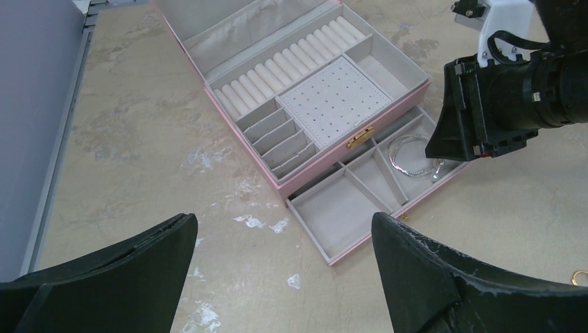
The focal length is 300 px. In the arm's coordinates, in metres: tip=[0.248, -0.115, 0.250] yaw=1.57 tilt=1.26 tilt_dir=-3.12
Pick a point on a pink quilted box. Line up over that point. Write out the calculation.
Pink quilted box: pixel (315, 88)
Where the gripper would land: (307, 270)
Gap right in the image: about 0.018 m
Gap up in the image: about 0.207 m
Image right, in the arm's axes = (cos(yaw), sin(yaw)) = (cos(1.57), sin(1.57)) = (0.001, 1.000)
Image up, in the arm's axes = (-sin(yaw), cos(yaw)) = (-1.000, 0.001)
Move = gap right * image right + gap up * image up = 0.018 * (0.001, 1.000) + 0.207 * (-1.000, 0.001) = (-0.207, 0.018) m
New position = tip + move = (0.248, -0.115) + (-0.207, 0.018) = (0.041, -0.097) m
Length of the move = sqrt((-0.207)^2 + 0.018^2) = 0.208 m
Lined up to begin with (within 0.02 m)? 0.208 >= 0.02, so no
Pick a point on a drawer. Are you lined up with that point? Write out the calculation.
Drawer: pixel (362, 187)
Where the gripper would land: (307, 270)
Gap right in the image: about 0.072 m
Gap up in the image: about 0.095 m
Image right, in the arm's axes = (cos(yaw), sin(yaw)) = (cos(1.57), sin(1.57)) = (0.001, 1.000)
Image up, in the arm's axes = (-sin(yaw), cos(yaw)) = (-1.000, 0.001)
Move = gap right * image right + gap up * image up = 0.072 * (0.001, 1.000) + 0.095 * (-1.000, 0.001) = (-0.095, 0.072) m
New position = tip + move = (0.248, -0.115) + (-0.095, 0.072) = (0.153, -0.043) m
Length of the move = sqrt((-0.095)^2 + 0.072^2) = 0.119 m
Lined up (within 0.02 m)? 0.119 >= 0.02, so no
